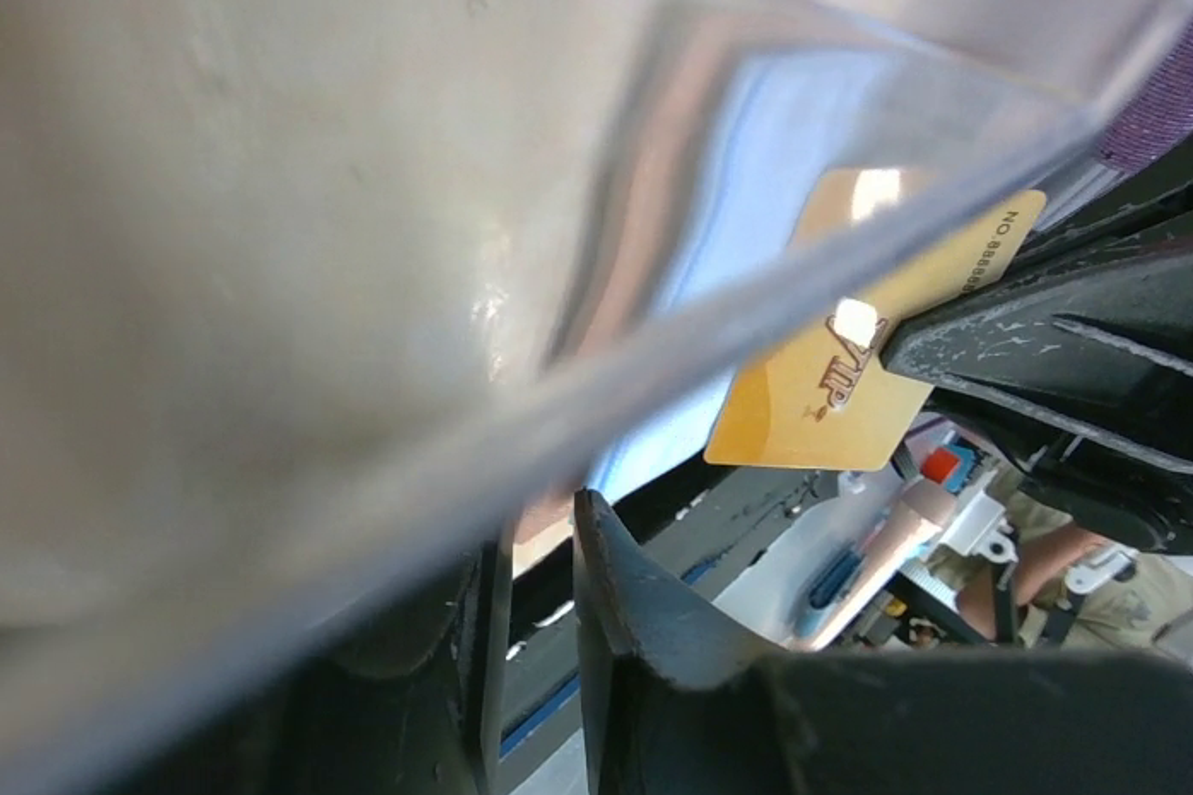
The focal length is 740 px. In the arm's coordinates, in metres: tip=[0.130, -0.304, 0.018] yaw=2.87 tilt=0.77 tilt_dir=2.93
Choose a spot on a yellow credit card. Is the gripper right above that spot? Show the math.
Yellow credit card: pixel (821, 411)
Where the gripper would land: (522, 492)
Offset right in the image ≈ 0.081 m
Offset up in the image ≈ -0.017 m (measured in the arm's xy plane; from this camera angle, the point appears above the landing spot)
Image right, in the arm's axes = (cos(yaw), sin(yaw)) = (cos(2.87), sin(2.87)) = (-0.963, 0.268)
Image up, in the arm's axes = (-sin(yaw), cos(yaw)) = (-0.268, -0.963)
Move = offset right × image right + offset up × image up = 0.081 × (-0.963, 0.268) + (-0.017) × (-0.268, -0.963) = (-0.073, 0.038) m
Target = tip + move = (0.130, -0.304) + (-0.073, 0.038) = (0.057, -0.266) m
Length of the move = √((-0.073)² + 0.038²) = 0.082 m
Lined up (within 0.02 m)? 0.082 ≥ 0.02, so no
